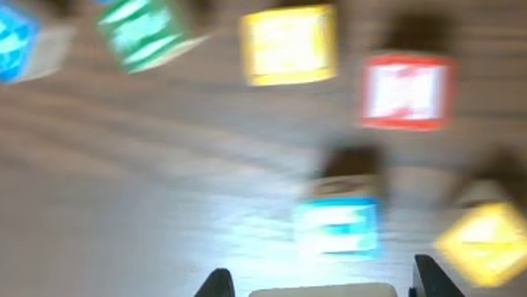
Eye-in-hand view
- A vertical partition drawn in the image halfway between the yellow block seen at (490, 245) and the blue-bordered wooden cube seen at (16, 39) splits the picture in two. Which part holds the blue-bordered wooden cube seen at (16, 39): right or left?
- Left
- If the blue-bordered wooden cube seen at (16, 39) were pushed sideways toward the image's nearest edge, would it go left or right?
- Left
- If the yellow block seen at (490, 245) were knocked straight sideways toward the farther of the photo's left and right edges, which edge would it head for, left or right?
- Left
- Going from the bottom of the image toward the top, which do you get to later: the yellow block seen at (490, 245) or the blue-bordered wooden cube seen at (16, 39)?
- The blue-bordered wooden cube
